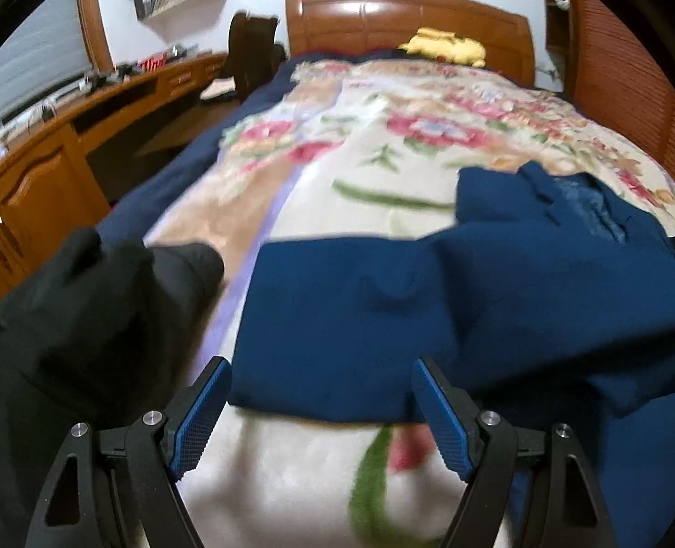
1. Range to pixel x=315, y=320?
16.1 cm
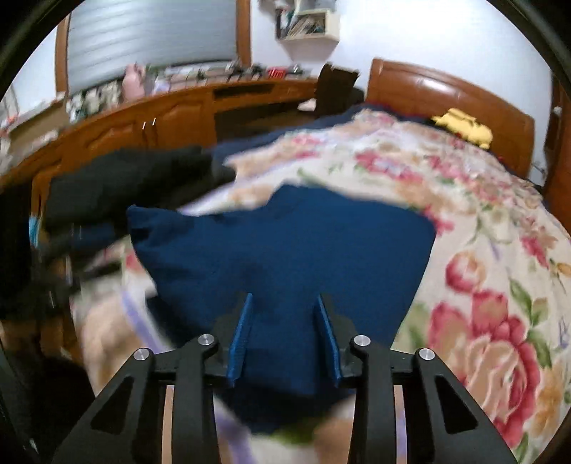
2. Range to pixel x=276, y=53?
143.8 cm
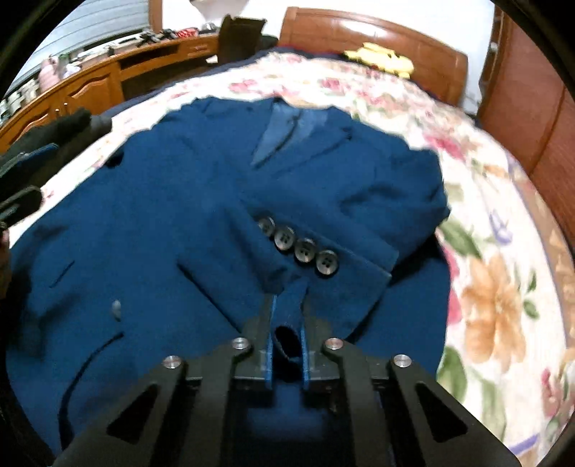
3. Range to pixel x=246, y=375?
6.3 cm
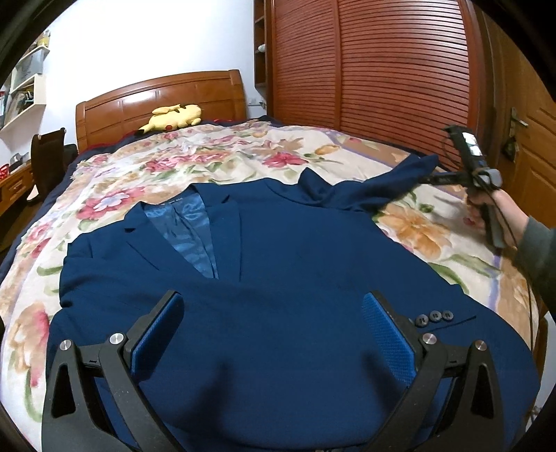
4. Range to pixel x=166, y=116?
116.3 cm
